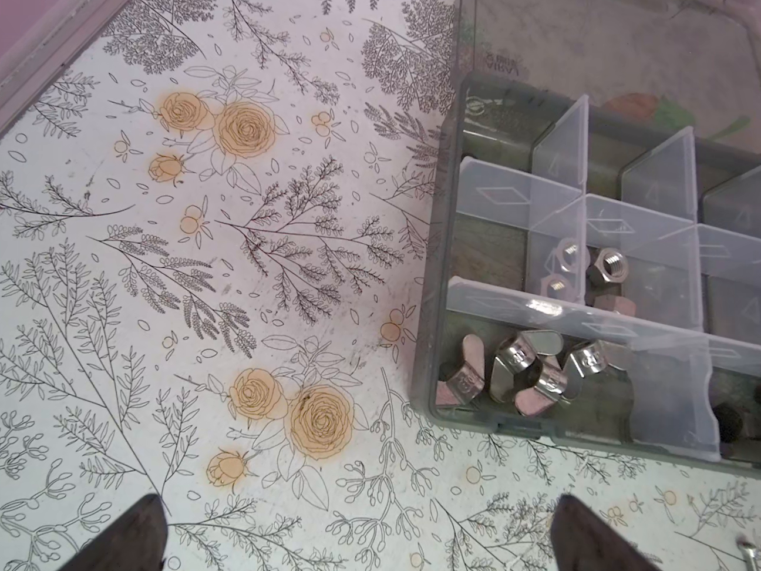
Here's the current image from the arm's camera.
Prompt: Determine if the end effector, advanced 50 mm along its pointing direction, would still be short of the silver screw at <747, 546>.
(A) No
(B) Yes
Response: (B) Yes

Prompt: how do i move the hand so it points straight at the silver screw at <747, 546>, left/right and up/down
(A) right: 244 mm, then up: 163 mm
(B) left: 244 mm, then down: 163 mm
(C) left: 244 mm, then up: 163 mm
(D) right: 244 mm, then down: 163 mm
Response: (D) right: 244 mm, then down: 163 mm

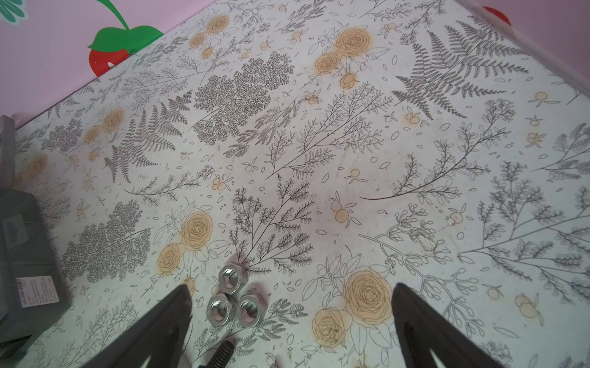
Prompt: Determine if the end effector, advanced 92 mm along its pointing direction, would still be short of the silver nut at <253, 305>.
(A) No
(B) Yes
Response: (A) No

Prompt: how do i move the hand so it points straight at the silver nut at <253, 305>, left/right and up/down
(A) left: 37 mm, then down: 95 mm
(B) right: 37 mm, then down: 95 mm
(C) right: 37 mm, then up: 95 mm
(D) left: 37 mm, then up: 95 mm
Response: (A) left: 37 mm, then down: 95 mm

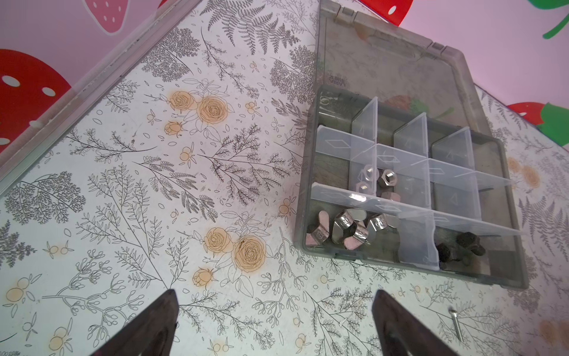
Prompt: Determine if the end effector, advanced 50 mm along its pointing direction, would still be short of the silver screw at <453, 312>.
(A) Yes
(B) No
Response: (A) Yes

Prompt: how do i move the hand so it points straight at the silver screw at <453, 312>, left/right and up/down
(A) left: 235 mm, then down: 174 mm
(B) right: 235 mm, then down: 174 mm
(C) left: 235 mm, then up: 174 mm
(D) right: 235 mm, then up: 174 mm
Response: (B) right: 235 mm, then down: 174 mm

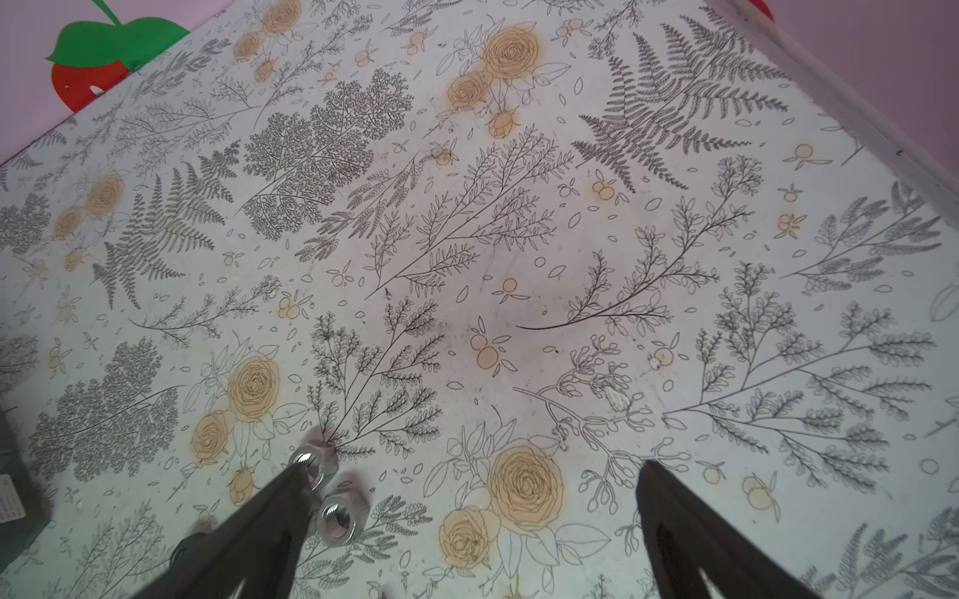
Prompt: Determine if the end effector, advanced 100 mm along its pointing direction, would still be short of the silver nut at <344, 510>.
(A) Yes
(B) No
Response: (B) No

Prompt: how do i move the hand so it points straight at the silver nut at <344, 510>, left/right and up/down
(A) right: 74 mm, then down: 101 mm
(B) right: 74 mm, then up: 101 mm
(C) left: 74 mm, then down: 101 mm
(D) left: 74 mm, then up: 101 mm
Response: (C) left: 74 mm, then down: 101 mm

